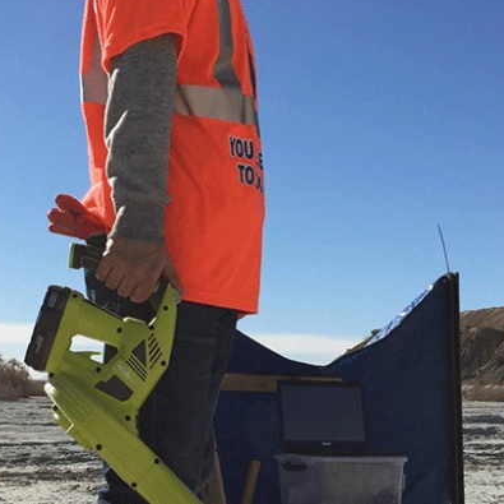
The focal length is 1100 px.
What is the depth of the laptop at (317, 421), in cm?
386.5
